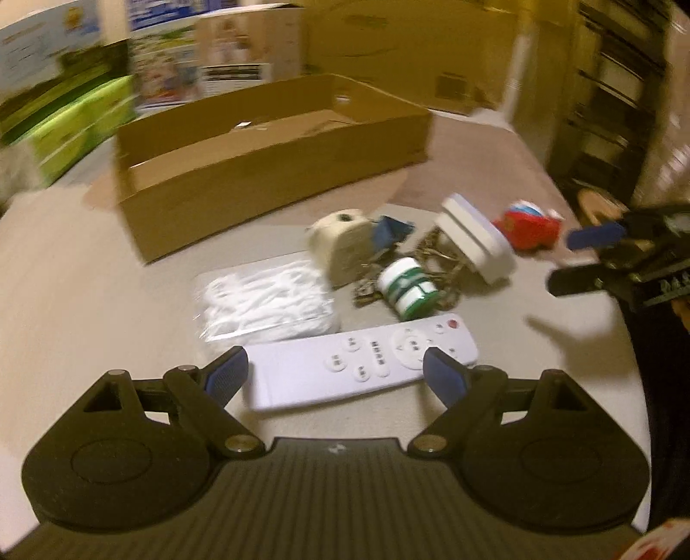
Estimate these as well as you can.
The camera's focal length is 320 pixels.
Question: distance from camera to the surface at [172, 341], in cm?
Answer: 19.2

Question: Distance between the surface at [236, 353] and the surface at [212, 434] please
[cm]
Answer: 6.3

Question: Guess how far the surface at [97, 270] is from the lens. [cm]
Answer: 23.1

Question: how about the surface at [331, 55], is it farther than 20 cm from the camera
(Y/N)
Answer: Y

